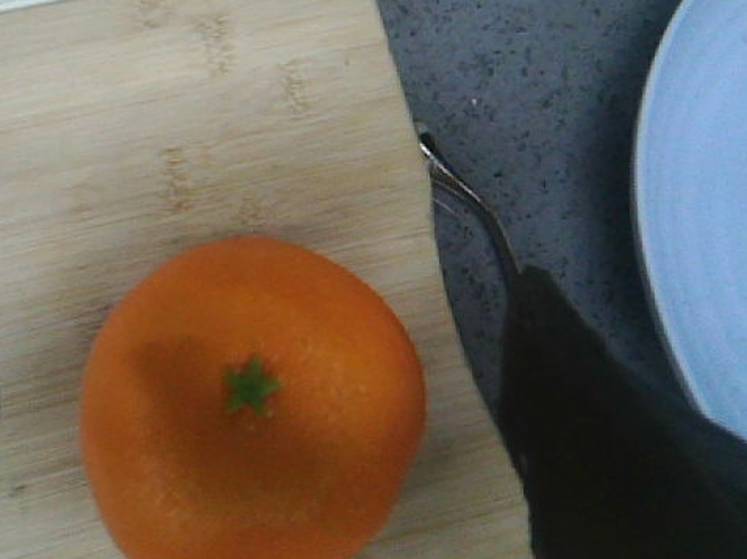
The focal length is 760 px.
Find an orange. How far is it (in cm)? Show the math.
Position in the image: (253, 391)
Opposite edges: (90, 355), (400, 485)
Size in pixels = sqrt((400 - 90)^2 + (485 - 355)^2) = 336 px
Physical size ≈ 6.9 cm
Distance = focal length * physical size / size in pixels = 760 * 6.9 / 336 = 15.6 cm
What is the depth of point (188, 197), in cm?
21.4
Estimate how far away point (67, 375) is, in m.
0.200
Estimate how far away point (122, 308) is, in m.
0.167
